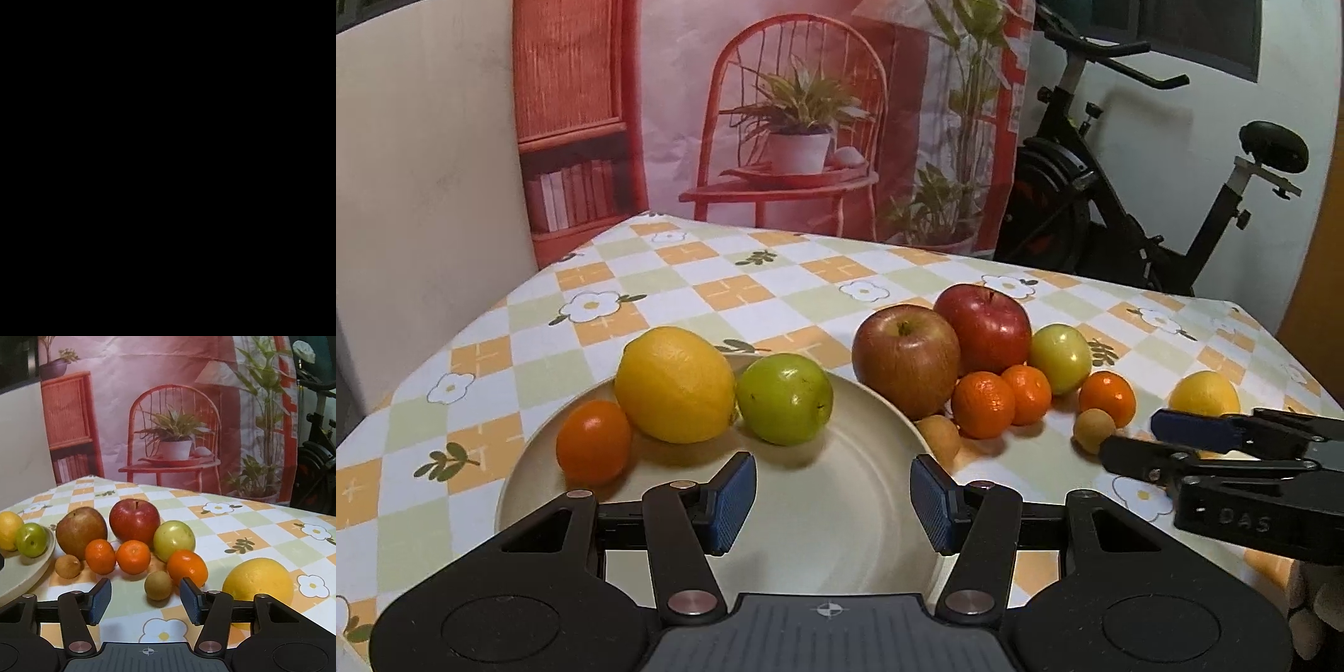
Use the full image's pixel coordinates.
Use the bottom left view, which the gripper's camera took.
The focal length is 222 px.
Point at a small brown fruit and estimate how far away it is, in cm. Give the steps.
Position in the image: (158, 584)
Endpoints: (154, 571), (163, 600)
Apparent span = sqrt((163 - 154)^2 + (600 - 571)^2) = 30 px
Physical span ≈ 2.9 cm
Distance from the camera = focal length * physical span / apparent span = 222 * 2.9 / 30 = 21.5 cm
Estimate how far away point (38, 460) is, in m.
1.140
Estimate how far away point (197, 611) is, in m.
0.099
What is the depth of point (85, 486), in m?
0.609
